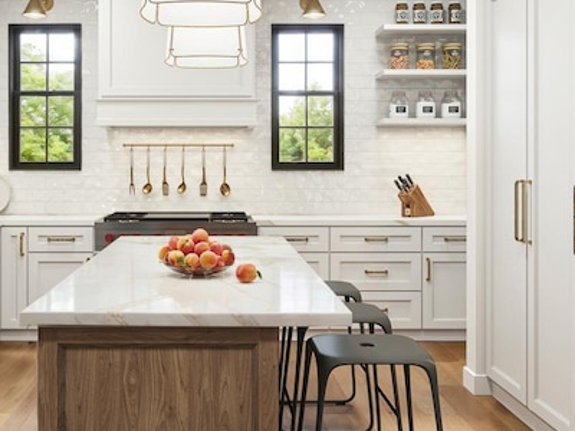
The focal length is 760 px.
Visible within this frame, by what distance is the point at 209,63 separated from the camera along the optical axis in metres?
3.35

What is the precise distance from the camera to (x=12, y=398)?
152 inches

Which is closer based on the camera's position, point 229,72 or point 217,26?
point 217,26

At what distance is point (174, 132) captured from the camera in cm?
566

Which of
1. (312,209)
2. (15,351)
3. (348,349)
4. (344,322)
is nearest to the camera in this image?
(344,322)

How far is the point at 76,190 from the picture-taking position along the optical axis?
18.3 feet

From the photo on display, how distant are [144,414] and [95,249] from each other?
3192mm

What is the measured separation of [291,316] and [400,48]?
409 centimetres

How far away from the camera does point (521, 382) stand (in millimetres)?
3649

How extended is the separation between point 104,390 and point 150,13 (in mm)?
1276

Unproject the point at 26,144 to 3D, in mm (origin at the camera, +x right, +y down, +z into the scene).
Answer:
(-1971, -537, 5567)

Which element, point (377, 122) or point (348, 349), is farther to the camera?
point (377, 122)

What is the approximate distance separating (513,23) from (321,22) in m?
2.25

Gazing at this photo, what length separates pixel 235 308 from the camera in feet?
6.47

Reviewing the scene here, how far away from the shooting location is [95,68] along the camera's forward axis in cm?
558

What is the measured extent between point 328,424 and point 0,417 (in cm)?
157

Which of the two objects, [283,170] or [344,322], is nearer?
[344,322]

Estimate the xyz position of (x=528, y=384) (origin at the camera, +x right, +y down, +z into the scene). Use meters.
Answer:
(1.07, 0.76, 3.56)

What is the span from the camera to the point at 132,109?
5256 millimetres

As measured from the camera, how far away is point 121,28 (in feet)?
17.0

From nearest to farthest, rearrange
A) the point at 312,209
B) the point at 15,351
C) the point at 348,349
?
the point at 348,349
the point at 15,351
the point at 312,209

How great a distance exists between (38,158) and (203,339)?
4033 mm

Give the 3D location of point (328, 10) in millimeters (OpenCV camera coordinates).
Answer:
(285, -1525, 5706)
